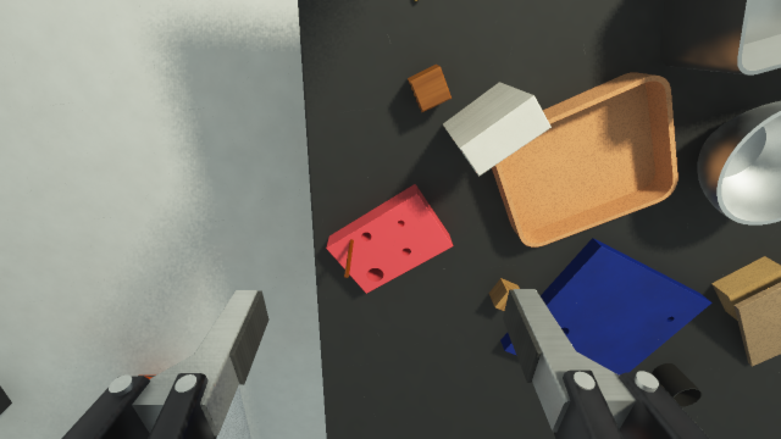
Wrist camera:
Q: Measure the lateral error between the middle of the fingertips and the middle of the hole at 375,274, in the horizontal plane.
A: 14.6 centimetres
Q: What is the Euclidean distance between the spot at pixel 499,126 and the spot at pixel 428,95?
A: 7.1 centimetres
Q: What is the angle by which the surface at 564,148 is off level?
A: 0°
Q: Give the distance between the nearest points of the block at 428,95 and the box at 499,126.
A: 2.0 centimetres
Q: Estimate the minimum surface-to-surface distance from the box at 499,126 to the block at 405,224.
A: 5.5 centimetres
